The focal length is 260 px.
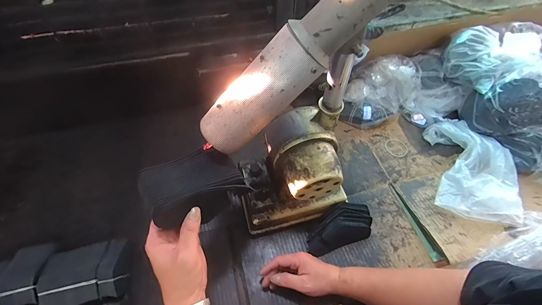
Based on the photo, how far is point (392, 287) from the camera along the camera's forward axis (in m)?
0.405

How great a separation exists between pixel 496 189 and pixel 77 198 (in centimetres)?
90.1

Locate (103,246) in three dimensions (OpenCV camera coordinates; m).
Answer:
(-0.308, 0.174, 0.487)

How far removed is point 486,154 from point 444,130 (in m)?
0.100

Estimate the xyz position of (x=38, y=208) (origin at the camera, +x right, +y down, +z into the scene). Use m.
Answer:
(-0.511, 0.122, 0.580)

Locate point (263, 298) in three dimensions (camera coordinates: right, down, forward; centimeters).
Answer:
(-1.4, 27.1, 48.8)

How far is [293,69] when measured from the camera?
27.2cm

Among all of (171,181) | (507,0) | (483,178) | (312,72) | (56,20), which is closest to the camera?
(312,72)

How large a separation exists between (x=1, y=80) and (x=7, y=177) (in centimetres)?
22.3

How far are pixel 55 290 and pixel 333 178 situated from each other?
0.492 m

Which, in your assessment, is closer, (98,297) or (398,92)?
(98,297)

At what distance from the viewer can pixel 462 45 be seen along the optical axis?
2.169 feet

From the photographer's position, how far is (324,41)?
260 millimetres

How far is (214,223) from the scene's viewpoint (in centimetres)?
56.5

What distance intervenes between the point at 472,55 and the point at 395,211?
0.440 m

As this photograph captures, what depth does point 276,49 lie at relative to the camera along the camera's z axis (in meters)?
0.271

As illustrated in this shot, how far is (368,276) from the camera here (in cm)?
43.1

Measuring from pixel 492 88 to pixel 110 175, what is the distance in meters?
0.926

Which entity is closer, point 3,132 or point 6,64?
point 6,64

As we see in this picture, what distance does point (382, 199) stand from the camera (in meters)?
0.599

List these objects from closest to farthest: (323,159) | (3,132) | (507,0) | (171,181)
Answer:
(171,181) → (323,159) → (3,132) → (507,0)

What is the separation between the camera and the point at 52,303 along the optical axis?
1.421 ft
